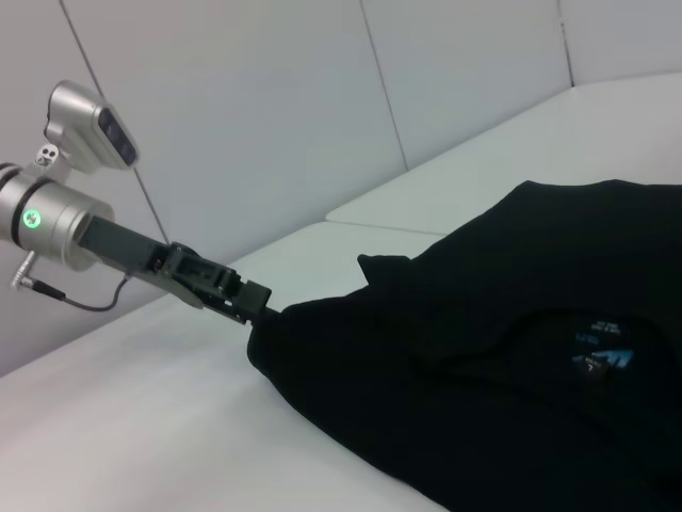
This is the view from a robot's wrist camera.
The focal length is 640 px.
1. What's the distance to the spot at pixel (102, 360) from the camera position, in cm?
69cm
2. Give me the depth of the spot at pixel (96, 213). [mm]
542mm
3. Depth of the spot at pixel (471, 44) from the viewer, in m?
1.05m
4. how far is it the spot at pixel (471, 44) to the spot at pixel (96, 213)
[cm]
72cm
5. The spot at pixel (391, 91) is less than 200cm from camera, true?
Yes
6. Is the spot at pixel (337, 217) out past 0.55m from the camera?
Yes
